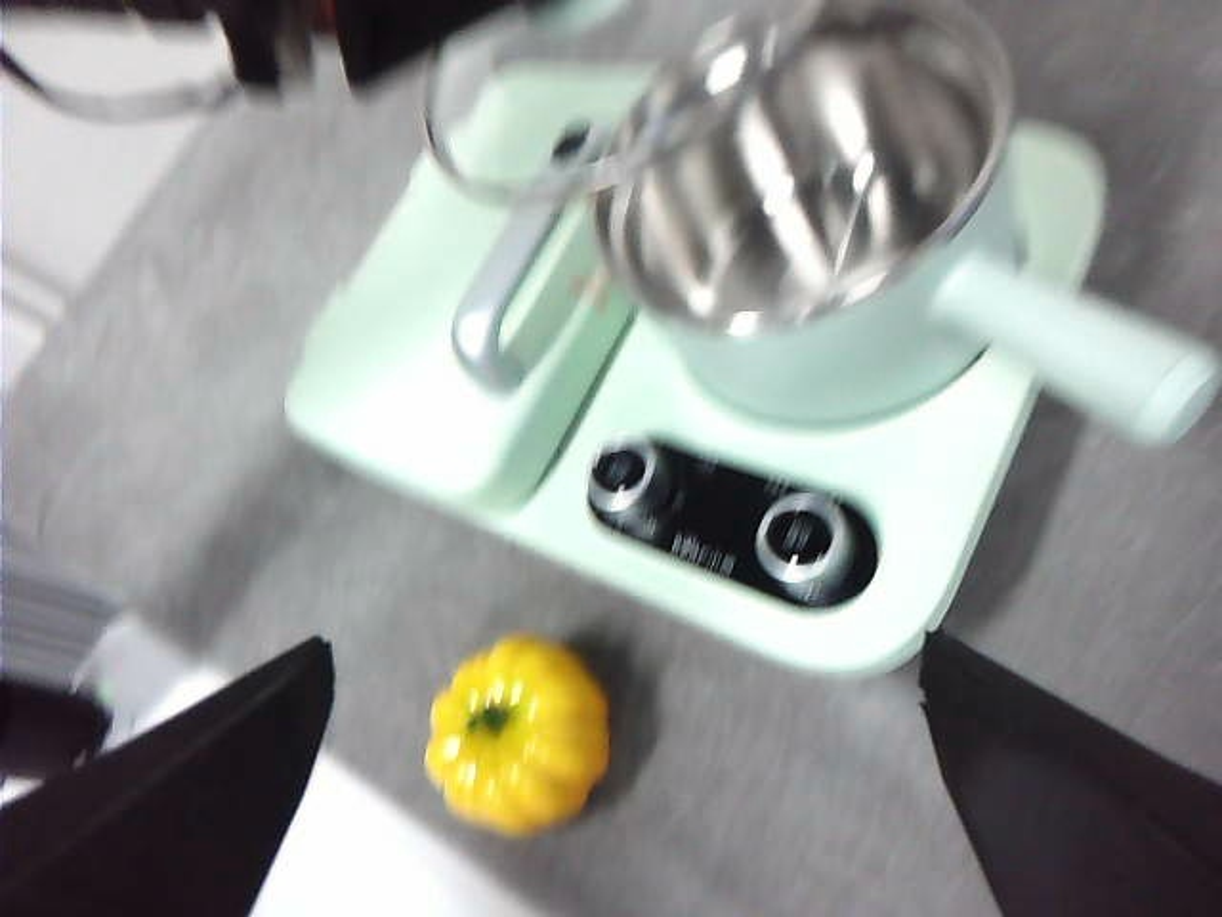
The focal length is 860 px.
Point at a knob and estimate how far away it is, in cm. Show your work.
Location: (804, 535)
Edge pixels: (770, 507), (843, 580)
Size in the image = √((843 - 770)² + (580 - 507)²) = 103 px
Physical size ≈ 3.8 cm
Distance from the camera = focal length × physical size / size in the image = 860 × 3.8 / 103 = 31.7 cm
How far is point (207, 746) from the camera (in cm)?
9.2
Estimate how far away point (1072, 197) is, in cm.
35.4
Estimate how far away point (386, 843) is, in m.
0.43
